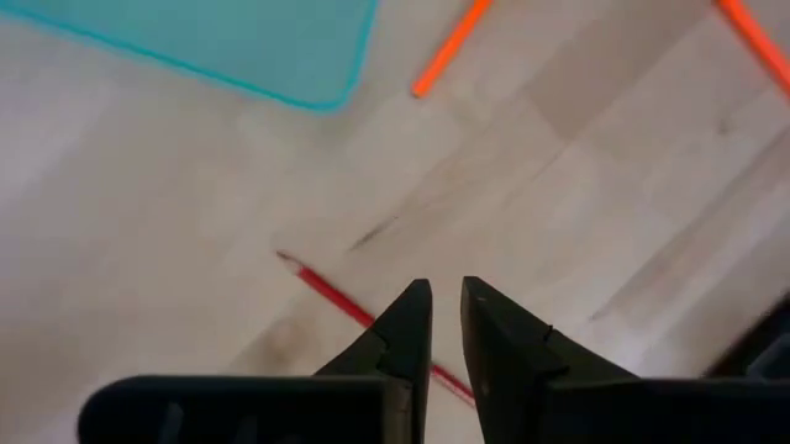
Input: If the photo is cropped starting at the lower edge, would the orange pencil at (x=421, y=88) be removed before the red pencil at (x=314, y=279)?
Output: no
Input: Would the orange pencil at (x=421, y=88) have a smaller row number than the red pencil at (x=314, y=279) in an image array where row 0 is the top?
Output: yes
